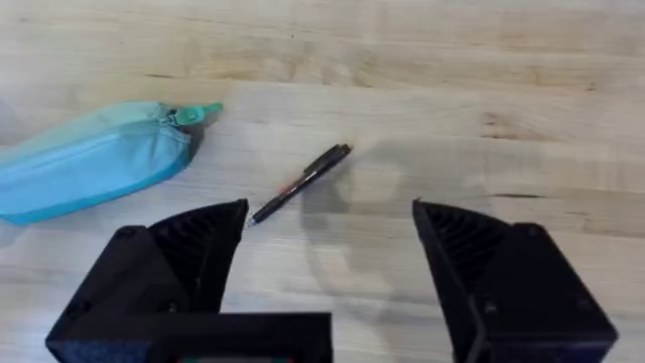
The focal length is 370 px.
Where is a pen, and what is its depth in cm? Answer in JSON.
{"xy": [328, 160], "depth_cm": 38.8}
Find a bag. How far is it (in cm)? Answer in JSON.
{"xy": [115, 150], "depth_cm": 33.2}
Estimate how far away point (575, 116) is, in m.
0.376
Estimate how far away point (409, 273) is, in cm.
38.9
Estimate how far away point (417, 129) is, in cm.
38.9
